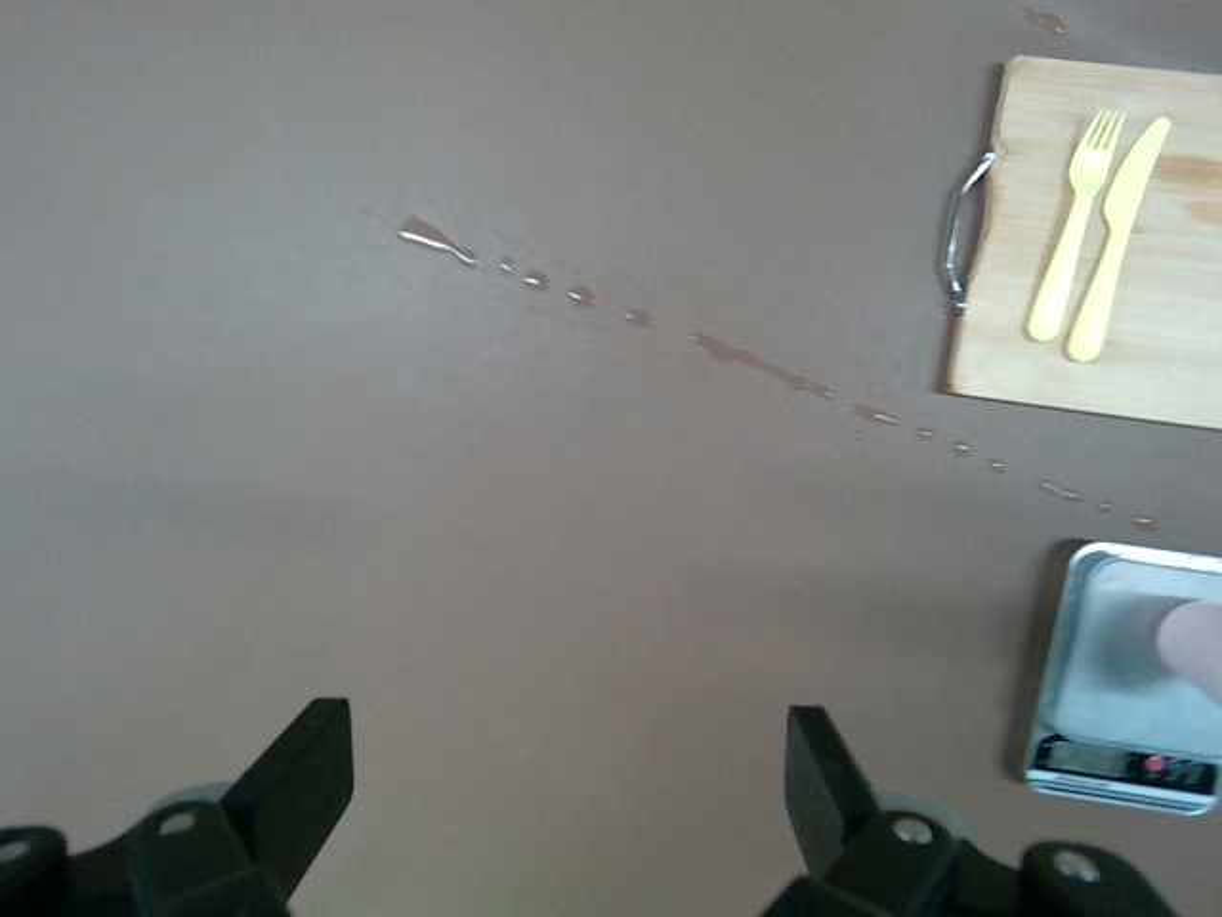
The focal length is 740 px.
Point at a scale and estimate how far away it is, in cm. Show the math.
Location: (1127, 734)
Edge pixels: (1118, 803), (1154, 549)
Apparent size = √((1154 - 1118)² + (803 - 549)²) = 257 px
Real size ≈ 20.2 cm
Depth = focal length × real size / apparent size = 740 × 20.2 / 257 = 58.2 cm
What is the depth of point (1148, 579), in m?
0.537
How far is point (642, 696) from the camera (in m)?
0.607
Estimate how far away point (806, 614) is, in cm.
59.0
